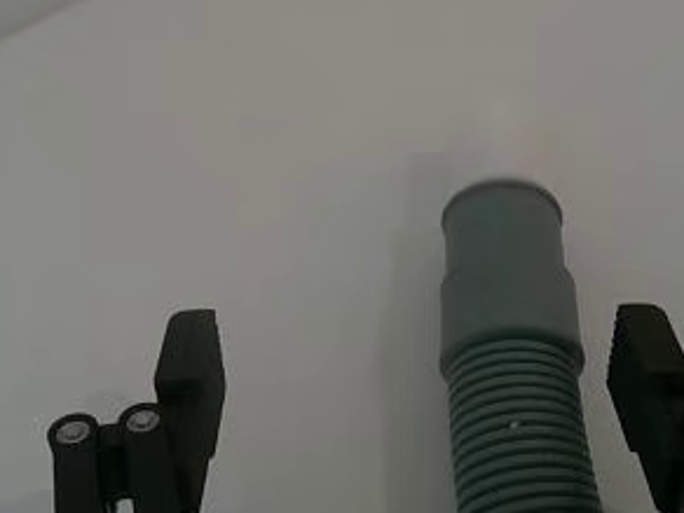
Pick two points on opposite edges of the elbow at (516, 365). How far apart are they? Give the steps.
True size ≈ 2.6 cm
Endpoints: (440, 376), (582, 356)
Apparent size = √((582 − 440)² + (376 − 356)²) = 143 px
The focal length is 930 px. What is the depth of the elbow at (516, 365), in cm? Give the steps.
Depth = focal length × true size ÷ apparent size = 930 × 2.6 ÷ 143 = 16.9 cm
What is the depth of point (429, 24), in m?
0.250
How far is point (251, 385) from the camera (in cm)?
17.9
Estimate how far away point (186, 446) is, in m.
0.138
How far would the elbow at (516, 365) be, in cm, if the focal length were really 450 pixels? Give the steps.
Depth = focal length × true size ÷ apparent size = 450 × 2.6 ÷ 143 = 8.2 cm
